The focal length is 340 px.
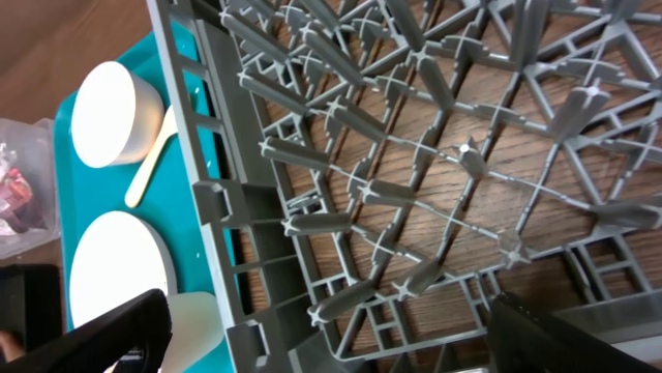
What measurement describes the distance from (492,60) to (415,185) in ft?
0.328

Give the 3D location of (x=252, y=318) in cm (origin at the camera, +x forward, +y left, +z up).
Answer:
(21.4, 4.8, -8.6)

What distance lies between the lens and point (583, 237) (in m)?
0.202

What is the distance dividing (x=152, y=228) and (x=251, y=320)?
22.3 centimetres

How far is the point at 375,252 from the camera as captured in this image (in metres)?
0.230

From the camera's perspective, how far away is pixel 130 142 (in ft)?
1.167

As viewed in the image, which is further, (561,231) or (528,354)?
(561,231)

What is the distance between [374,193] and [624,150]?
0.144m

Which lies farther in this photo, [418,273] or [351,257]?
[351,257]

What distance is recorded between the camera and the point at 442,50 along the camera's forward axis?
0.786ft

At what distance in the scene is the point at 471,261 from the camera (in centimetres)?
23.3

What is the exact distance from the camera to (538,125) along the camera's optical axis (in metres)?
0.208

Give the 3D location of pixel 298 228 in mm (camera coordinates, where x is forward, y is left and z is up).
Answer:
(196, 17, -25)

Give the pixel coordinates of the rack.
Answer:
(414, 155)

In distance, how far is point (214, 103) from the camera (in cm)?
27.6

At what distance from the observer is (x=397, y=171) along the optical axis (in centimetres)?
26.3

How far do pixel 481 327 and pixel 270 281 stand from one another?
14.6 centimetres

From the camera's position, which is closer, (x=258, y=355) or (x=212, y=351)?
(x=258, y=355)
